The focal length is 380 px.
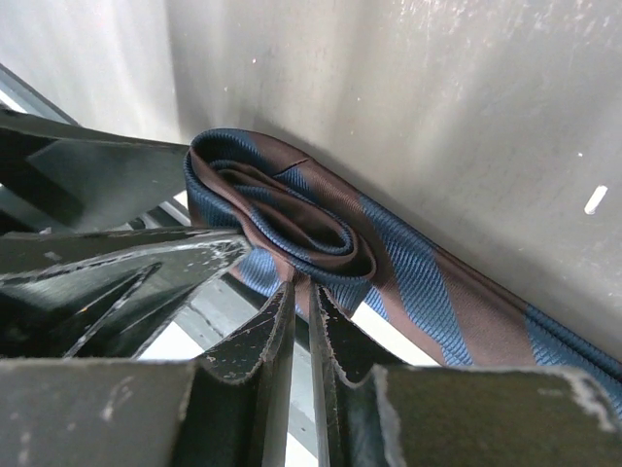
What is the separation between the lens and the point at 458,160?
0.367 ft

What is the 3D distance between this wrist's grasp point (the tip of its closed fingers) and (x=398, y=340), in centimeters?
5.5

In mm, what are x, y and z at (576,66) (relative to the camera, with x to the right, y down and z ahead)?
(59, -38, 84)

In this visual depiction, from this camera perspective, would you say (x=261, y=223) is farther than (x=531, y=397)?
Yes

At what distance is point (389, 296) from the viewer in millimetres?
142

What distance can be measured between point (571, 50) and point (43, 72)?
32.9 centimetres

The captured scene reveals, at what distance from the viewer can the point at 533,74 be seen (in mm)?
90

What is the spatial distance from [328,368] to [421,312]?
0.072m

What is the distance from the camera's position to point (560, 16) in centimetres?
8.2

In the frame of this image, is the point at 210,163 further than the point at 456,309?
Yes

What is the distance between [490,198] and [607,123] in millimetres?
33

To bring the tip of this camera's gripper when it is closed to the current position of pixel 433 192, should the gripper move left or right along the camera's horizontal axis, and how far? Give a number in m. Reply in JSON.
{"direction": "right", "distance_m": 0.043}

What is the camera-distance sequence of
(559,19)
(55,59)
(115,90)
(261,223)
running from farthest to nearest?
(55,59), (115,90), (261,223), (559,19)

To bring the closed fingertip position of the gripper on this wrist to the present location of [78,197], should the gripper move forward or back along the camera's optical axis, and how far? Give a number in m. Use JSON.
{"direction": "forward", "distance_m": 0.020}

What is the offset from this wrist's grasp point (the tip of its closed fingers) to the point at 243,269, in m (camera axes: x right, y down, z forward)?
(-0.025, -0.007, 0.012)

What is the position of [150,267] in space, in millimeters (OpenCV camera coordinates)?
(-56, 11, 133)

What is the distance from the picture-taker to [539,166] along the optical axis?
9.9cm

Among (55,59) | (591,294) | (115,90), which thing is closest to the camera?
(591,294)

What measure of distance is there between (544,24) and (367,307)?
122 millimetres

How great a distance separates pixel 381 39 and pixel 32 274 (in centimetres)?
11.8

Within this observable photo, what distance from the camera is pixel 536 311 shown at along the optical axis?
115mm

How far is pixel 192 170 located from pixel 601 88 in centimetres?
12.5

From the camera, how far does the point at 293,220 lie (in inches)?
5.61

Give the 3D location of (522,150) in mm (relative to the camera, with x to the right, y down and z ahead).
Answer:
(56, -23, 100)

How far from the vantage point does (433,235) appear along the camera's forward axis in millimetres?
130

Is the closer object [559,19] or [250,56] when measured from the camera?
[559,19]

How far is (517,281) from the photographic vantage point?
119 mm
